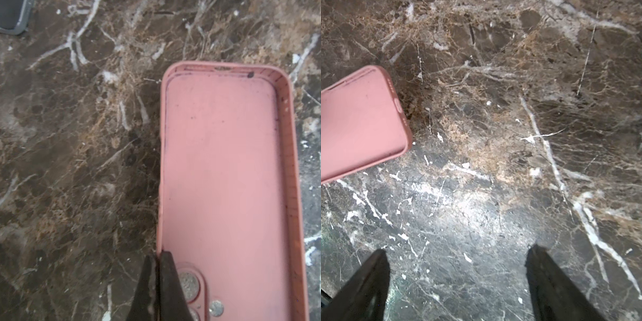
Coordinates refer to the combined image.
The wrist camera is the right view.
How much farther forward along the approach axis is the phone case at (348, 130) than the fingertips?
121 millimetres.
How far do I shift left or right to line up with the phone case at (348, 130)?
99 millimetres to the left.
